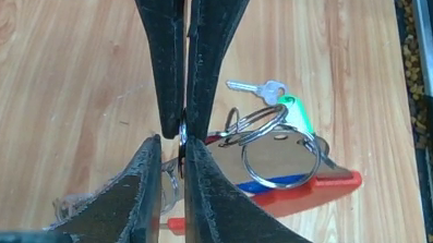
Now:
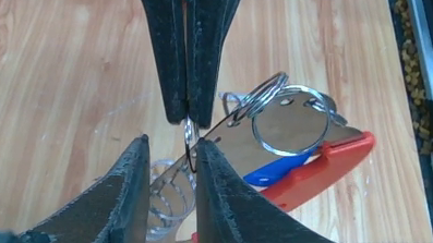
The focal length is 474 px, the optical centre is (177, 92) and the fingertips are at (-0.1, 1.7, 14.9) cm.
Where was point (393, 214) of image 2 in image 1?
[388, 206]
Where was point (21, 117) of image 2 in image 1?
[30, 97]
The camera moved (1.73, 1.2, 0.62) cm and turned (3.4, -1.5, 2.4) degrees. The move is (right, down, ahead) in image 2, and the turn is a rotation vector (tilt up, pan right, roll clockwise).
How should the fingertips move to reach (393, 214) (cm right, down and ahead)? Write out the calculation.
Match in image 1: (388, 206)
Lens distortion: small
With the camera's turn undone = (388, 206) rotated by (-3.4, 1.5, -2.4) degrees = (412, 228)
Parallax in x = 412 - 393 = 19 px
Pixels from centre = 412 - 177 = 235 px
Depth = (focal length * move right - pixels from centre * move ahead) / parallax = (474 * 1.73 - 235 * 0.62) / 19 = (820.02 - 145.7) / 19 = 674.32 / 19 = 35.5 cm
Right of the camera = (x - centre x) * depth / focal length = (393 - 177) * 35.5 / 474 = 16.2 cm
Down from the camera = (y - centre y) * depth / focal length = (214 - 92) * 35.5 / 474 = 9.1 cm
From the fingertips = (right, down, depth) - fingertips = (16.2, 9.1, 35.5) - (-0.1, 1.7, 14.9) = (16.3, 7.4, 20.6) cm
Would the fingertips close on that exact spot? no
